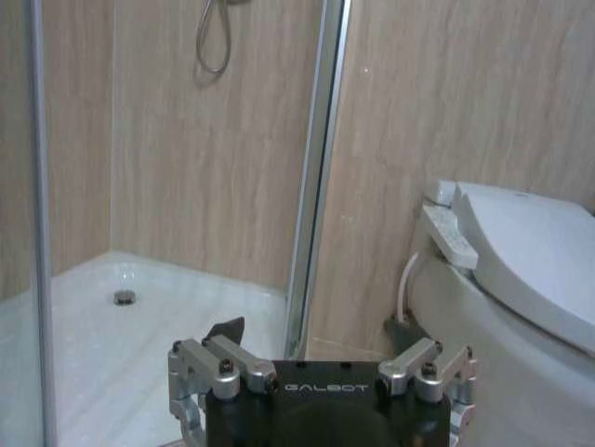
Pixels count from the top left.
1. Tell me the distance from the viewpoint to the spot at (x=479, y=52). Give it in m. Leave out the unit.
1.117
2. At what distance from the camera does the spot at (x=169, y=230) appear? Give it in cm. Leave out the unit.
124.2
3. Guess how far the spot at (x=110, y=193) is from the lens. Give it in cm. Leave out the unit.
123.0
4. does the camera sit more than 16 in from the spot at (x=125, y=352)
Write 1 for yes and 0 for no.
1
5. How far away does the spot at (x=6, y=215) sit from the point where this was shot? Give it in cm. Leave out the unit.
83.7
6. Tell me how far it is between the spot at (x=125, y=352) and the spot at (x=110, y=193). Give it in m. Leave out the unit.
0.582
